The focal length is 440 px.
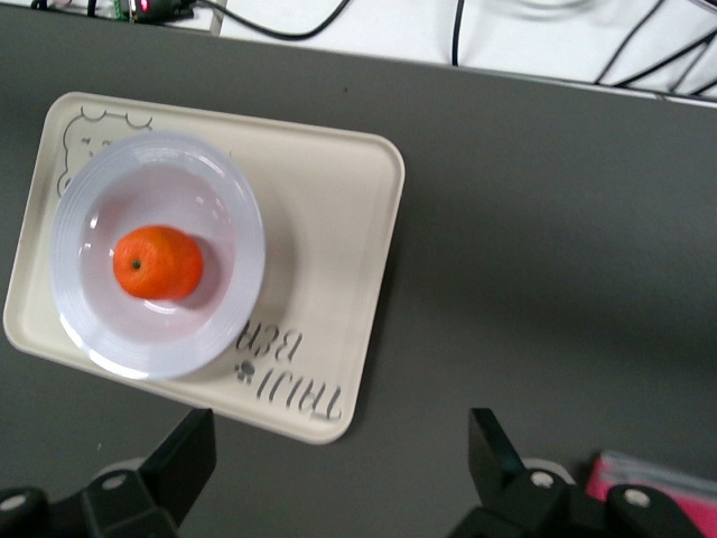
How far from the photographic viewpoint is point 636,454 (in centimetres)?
33.0

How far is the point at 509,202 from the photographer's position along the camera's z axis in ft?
1.181

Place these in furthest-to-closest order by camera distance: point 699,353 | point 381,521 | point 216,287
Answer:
point 216,287 > point 381,521 > point 699,353

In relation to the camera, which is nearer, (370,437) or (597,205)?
(597,205)

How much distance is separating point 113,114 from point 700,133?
1.741 ft

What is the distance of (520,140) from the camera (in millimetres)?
360

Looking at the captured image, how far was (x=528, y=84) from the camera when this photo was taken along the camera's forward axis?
1.184ft

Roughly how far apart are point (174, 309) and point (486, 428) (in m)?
0.355

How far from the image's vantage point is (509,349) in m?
0.354

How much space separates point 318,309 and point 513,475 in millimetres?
286

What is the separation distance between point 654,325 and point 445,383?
0.552ft

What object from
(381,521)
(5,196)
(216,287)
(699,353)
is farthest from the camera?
(5,196)

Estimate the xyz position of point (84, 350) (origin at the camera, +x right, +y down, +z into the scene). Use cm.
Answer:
(-26.3, 7.6, 40.8)

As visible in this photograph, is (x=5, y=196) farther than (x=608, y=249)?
Yes

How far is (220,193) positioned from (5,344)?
0.300m

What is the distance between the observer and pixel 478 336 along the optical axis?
1.179 feet

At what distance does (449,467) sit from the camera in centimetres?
35.9

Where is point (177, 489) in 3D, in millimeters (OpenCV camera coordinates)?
(-52, 62, 122)

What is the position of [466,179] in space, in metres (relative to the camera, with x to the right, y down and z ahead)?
(0.089, -0.077, 0.368)

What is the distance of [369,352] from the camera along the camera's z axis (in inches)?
14.88

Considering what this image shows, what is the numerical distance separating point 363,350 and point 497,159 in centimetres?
19.8

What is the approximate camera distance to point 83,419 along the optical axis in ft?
1.431

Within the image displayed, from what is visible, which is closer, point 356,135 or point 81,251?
point 356,135
